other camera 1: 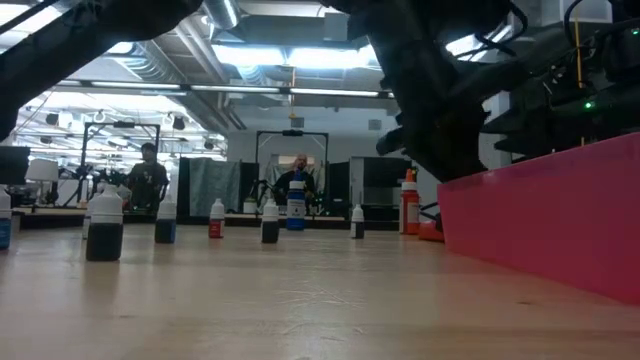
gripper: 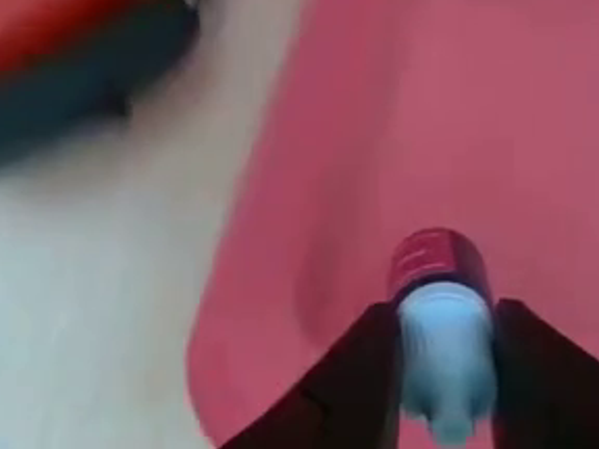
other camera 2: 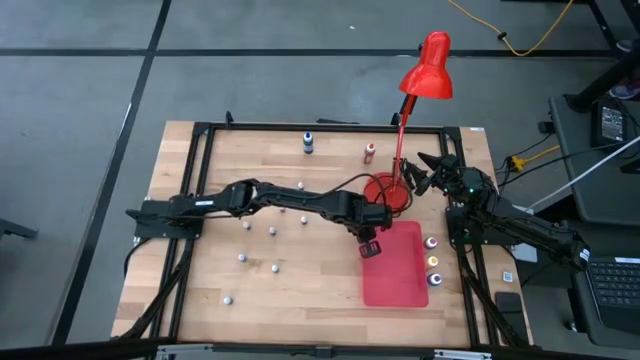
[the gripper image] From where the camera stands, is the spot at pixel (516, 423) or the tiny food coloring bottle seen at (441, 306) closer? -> The spot at pixel (516, 423).
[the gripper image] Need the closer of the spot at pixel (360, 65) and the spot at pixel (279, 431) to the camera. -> The spot at pixel (279, 431).
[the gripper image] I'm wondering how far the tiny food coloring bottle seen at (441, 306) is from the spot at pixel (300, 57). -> About 9.1 cm.
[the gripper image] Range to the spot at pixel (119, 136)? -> About 16.7 cm.
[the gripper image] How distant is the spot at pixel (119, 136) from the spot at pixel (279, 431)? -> About 11.7 cm.
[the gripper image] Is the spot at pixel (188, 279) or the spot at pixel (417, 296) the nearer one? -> The spot at pixel (417, 296).
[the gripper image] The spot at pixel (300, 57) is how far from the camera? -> About 16.7 cm.
